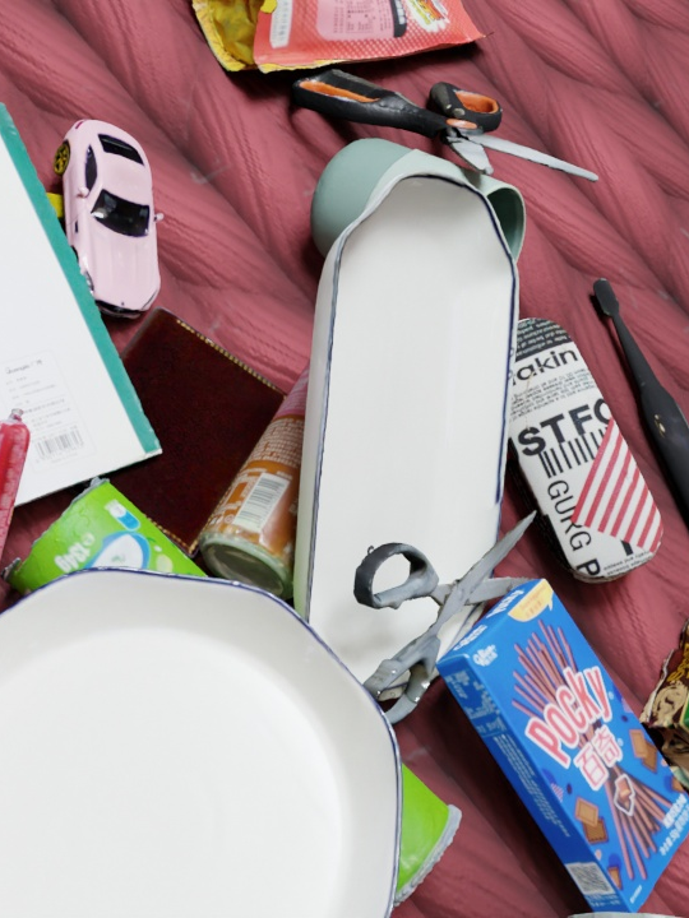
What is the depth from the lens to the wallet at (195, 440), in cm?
63.5
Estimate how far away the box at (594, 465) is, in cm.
70.5
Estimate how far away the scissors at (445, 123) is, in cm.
72.5
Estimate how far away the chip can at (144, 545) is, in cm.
55.6
